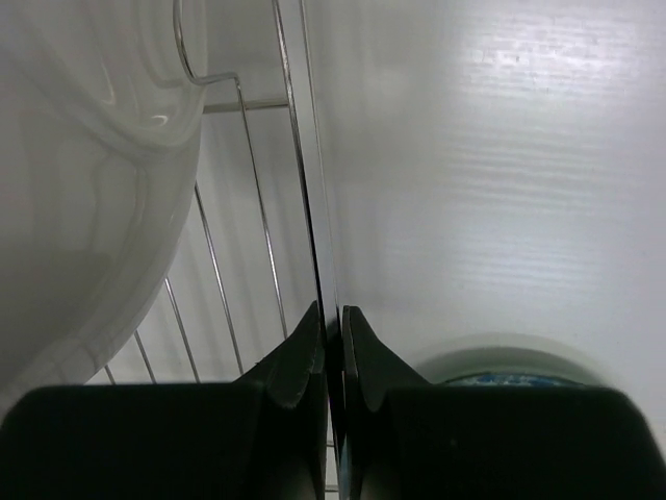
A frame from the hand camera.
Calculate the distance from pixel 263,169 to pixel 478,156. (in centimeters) I'd say 10.0 cm.
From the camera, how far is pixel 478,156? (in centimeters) Pixel 478,156 sits about 17.9 cm away.
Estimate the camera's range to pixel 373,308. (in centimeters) I'd say 22.2 cm.
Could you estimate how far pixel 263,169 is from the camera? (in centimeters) The camera is 19.9 cm from pixel 263,169.
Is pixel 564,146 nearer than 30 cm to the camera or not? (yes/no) yes
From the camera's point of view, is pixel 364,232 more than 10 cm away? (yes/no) yes
